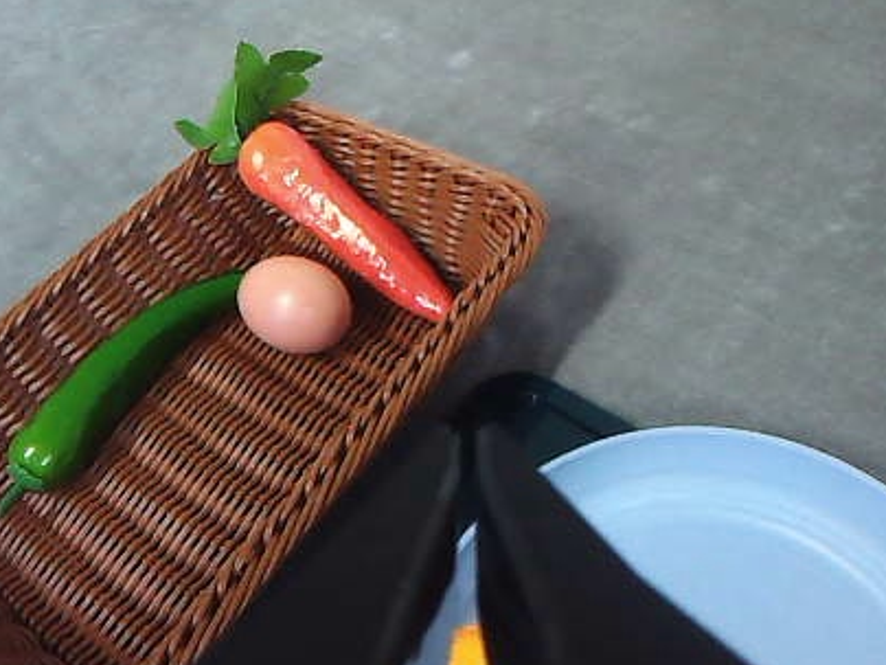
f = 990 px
The red carrot appears at a camera distance of 18.3 in.
Side to side, the width of the small pinkish egg is about 2.1 in.
Measured from the camera, the long green pepper is 17.3 in away.
The photo places the small pinkish egg at a depth of 17.3 in.
